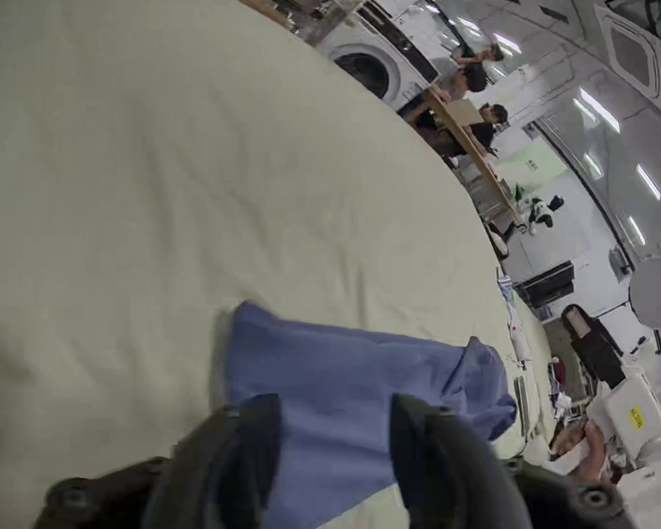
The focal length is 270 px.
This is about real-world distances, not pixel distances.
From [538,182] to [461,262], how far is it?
5072 millimetres

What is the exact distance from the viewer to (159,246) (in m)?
0.15

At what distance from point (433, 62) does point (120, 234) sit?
2407mm

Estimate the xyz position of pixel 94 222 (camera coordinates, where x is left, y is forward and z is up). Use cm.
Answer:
(13.8, 12.0, 2.6)

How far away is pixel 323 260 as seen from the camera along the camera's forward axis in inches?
9.73

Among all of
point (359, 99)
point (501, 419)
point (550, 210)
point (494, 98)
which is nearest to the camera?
point (501, 419)

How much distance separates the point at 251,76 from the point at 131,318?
360 millimetres

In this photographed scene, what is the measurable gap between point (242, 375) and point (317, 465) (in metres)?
0.08

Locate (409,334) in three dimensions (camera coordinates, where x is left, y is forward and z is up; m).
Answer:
(-0.089, 0.292, -0.078)

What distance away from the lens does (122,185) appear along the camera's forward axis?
141mm

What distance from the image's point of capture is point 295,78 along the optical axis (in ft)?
1.41

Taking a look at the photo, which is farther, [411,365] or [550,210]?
[550,210]

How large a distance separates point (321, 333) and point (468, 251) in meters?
0.63

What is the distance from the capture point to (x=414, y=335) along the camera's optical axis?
298 millimetres

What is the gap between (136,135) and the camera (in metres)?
0.16

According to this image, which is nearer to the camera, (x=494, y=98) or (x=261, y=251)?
(x=261, y=251)

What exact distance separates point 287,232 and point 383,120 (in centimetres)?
65.9

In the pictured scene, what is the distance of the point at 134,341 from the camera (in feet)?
0.38

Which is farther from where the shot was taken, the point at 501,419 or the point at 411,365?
the point at 501,419

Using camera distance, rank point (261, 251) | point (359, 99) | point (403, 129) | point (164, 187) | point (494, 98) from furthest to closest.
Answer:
point (494, 98) → point (403, 129) → point (359, 99) → point (261, 251) → point (164, 187)

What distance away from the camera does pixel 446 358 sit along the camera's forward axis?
27.3 cm

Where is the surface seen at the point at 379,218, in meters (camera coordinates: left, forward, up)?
(-0.067, 0.370, 0.064)

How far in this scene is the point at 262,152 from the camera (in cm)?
25.8
